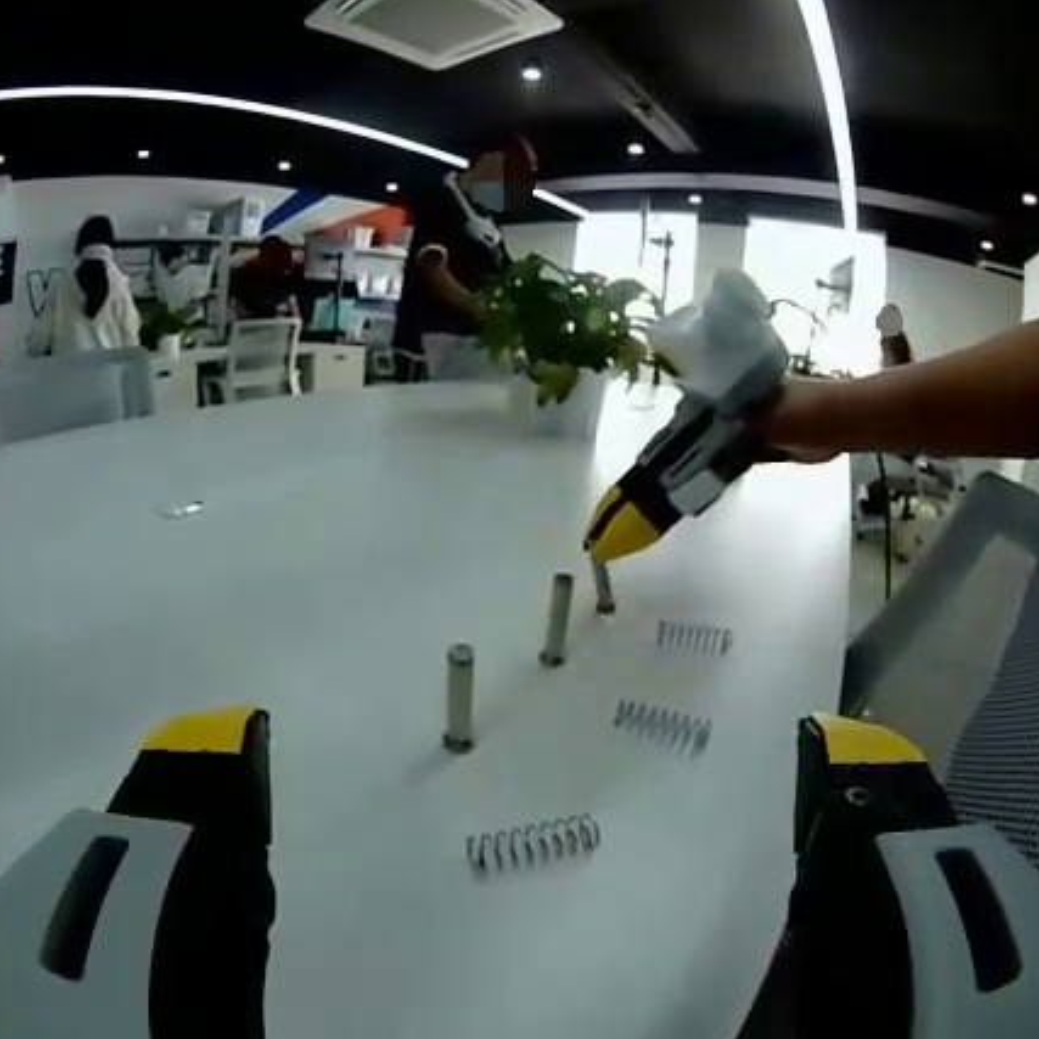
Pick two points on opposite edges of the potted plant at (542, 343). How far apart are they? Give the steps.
Actual size ≈ 29.6 cm
Edges: (482, 327), (637, 369)
Size in pixels = √((637 − 482)² + (369 − 327)²) = 161 px
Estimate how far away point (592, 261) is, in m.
5.299
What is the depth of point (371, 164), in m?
4.359
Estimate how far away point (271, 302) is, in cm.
378.4
